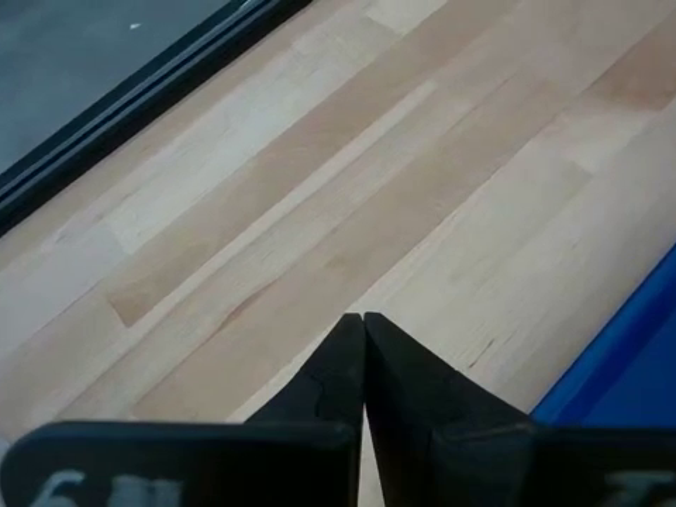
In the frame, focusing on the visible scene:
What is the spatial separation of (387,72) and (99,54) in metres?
2.102

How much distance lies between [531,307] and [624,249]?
6.9 centimetres

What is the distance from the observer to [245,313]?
0.295 m

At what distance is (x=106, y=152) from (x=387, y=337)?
368 mm

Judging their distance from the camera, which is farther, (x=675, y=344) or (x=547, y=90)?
(x=547, y=90)

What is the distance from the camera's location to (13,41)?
212.8 centimetres

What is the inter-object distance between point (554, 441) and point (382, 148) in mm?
322

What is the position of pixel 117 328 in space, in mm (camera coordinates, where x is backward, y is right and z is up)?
(-302, -151, -51)

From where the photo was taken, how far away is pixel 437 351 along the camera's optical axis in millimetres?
269

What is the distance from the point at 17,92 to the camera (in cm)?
194.9

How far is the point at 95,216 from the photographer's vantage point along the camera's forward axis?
0.349 meters

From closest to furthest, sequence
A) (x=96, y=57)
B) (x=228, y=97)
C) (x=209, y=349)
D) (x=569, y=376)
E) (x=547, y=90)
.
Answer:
(x=569, y=376) < (x=209, y=349) < (x=547, y=90) < (x=228, y=97) < (x=96, y=57)

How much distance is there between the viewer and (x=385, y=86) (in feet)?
1.221

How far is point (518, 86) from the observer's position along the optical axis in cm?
35.4

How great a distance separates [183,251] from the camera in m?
0.324

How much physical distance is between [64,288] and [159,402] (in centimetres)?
12.2

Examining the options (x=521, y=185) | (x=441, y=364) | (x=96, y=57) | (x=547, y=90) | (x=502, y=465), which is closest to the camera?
(x=502, y=465)

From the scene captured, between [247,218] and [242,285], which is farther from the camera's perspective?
[247,218]

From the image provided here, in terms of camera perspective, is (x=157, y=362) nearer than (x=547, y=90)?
Yes

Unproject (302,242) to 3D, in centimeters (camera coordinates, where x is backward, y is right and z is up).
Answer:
(-31.4, -2.5, 0.7)

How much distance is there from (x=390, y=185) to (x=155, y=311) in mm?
186

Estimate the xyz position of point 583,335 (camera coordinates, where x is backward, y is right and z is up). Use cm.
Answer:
(-26.2, 13.8, -4.7)

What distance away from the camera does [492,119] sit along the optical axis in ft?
1.122
